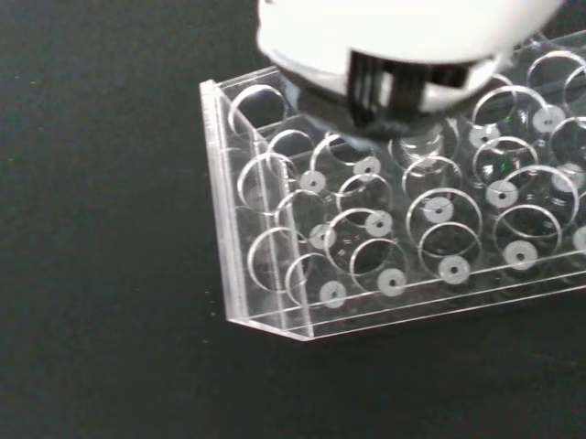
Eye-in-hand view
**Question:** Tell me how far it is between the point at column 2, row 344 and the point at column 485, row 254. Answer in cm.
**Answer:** They're about 22.6 cm apart.

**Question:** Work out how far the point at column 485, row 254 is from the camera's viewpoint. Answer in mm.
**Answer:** Maybe 210 mm.

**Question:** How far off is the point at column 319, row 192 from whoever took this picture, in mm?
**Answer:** Roughly 231 mm from the viewpoint.

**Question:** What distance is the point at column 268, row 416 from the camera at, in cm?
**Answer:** That's 22.3 cm.

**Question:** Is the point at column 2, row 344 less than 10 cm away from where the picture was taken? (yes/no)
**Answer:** no

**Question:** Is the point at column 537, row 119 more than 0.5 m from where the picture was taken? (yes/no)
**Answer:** no

